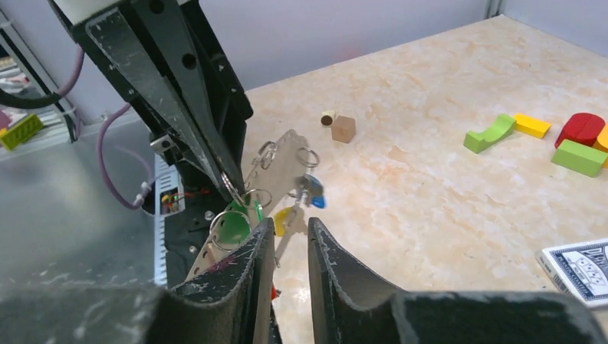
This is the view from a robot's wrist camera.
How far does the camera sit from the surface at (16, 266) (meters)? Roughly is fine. 0.45 meters.
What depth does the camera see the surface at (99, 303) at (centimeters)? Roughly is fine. 3 centimeters.
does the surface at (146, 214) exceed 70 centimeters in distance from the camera No.
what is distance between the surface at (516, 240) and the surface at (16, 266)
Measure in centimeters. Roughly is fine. 66 centimeters.
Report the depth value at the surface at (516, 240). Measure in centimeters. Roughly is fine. 38 centimeters.
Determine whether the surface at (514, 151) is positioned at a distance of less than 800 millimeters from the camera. Yes.
